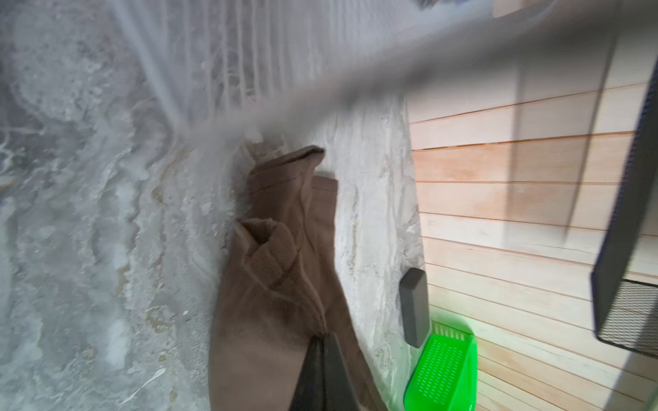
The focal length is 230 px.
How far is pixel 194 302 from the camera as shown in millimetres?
191

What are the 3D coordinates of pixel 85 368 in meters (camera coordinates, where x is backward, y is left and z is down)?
(-0.149, 0.153, 0.095)

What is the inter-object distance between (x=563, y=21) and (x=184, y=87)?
41.6 cm

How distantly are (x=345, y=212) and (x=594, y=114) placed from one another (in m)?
0.335

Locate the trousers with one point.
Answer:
(271, 284)

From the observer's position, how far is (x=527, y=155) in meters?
0.354

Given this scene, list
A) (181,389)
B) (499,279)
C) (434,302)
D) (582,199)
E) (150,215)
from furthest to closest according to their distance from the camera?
1. (434,302)
2. (499,279)
3. (582,199)
4. (181,389)
5. (150,215)

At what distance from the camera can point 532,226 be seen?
39.8 cm

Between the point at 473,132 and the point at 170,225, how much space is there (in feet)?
1.445

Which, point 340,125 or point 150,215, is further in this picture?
point 340,125

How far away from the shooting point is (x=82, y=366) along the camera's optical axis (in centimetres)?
14.8

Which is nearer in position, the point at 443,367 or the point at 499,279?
the point at 499,279

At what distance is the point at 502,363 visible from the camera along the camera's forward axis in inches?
23.42

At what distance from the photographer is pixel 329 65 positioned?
267mm

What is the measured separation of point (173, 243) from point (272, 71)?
0.166 metres

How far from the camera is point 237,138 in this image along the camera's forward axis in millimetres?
201

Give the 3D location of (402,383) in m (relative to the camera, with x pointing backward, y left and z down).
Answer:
(-0.538, -0.189, 0.373)

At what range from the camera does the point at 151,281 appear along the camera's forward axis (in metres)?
0.169
